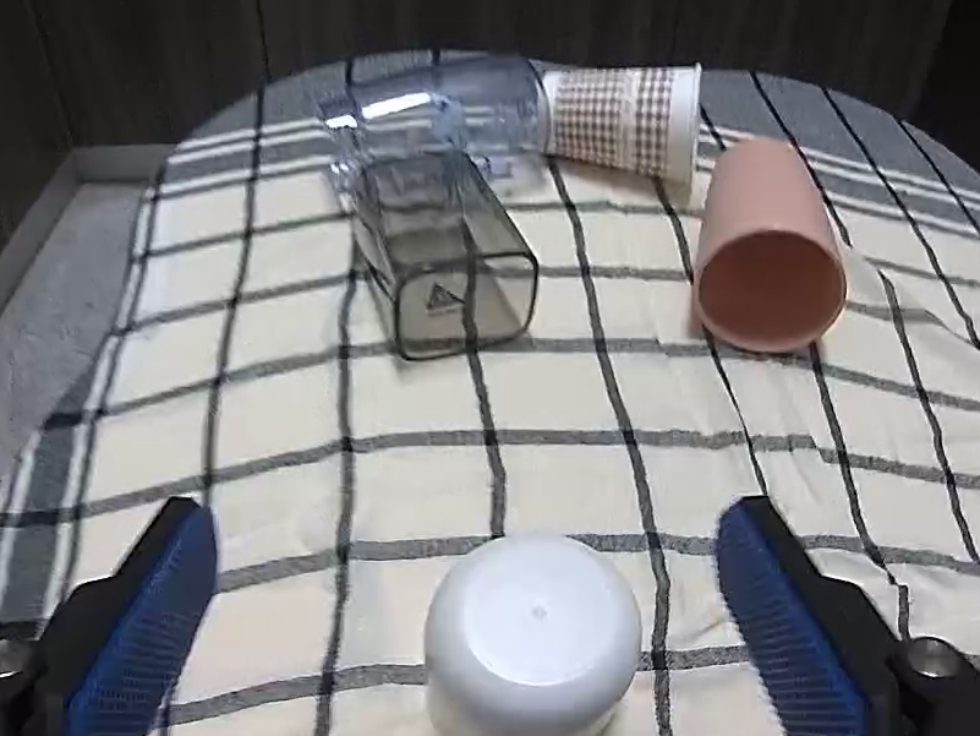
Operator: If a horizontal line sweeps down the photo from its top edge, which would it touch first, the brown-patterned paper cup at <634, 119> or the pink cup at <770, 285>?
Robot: The brown-patterned paper cup.
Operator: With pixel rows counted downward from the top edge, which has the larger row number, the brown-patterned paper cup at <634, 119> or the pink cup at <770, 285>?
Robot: The pink cup.
